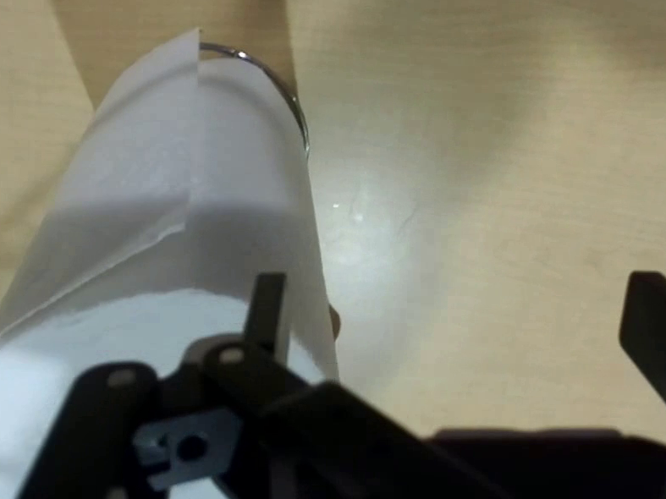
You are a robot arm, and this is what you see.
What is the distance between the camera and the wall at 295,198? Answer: wall not found
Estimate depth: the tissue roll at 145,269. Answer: 211 mm
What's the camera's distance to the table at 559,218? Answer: 530 mm
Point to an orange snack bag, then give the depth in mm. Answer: not in view
